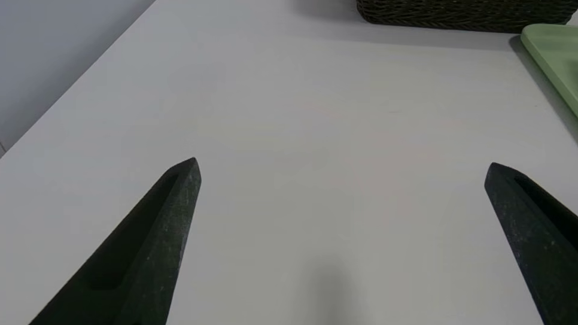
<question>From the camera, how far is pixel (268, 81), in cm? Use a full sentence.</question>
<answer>From the lens, pixel (268, 81) is about 34.9 cm away.</answer>
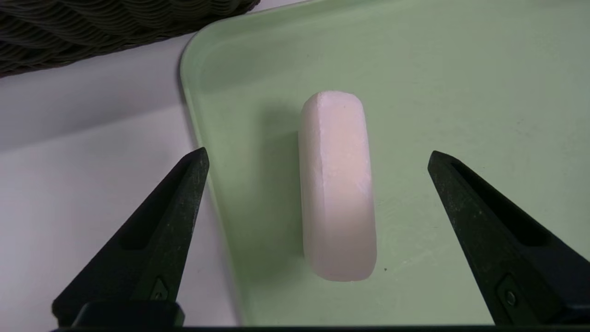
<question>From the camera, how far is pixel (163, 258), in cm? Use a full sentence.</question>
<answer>From the lens, pixel (163, 258) is about 7.9 cm away.</answer>
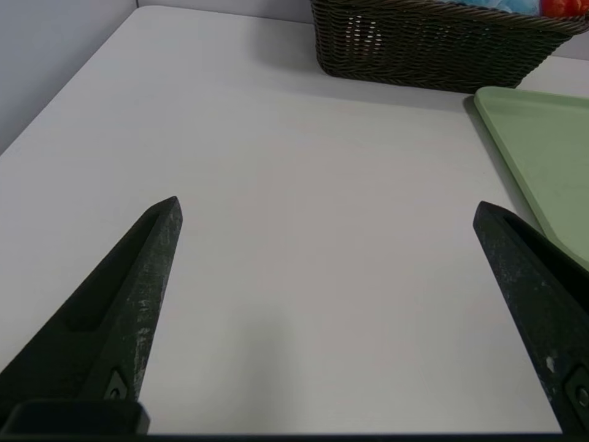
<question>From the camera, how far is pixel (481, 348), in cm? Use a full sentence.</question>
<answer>From the lens, pixel (481, 348) is about 23.0 cm away.</answer>
